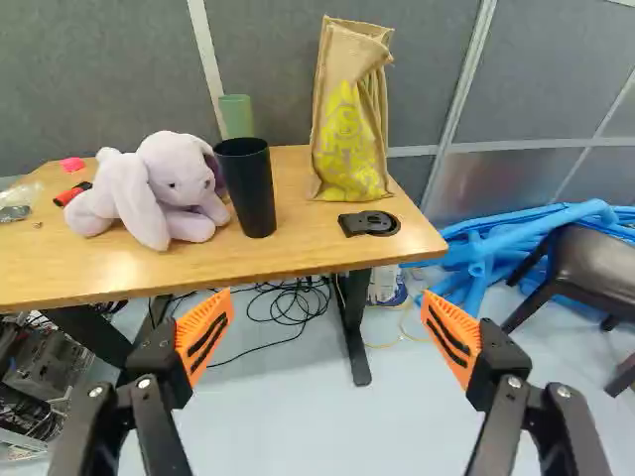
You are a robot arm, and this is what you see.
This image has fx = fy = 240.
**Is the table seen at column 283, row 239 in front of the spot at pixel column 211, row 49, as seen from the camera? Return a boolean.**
True

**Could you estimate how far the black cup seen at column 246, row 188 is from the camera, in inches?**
15.2 in

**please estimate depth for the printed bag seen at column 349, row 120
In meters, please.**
0.426 m

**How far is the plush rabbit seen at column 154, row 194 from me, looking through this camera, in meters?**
0.385 m

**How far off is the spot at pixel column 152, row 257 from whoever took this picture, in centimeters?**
42.5 cm

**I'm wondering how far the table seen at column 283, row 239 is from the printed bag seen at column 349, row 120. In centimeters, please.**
25.1 cm

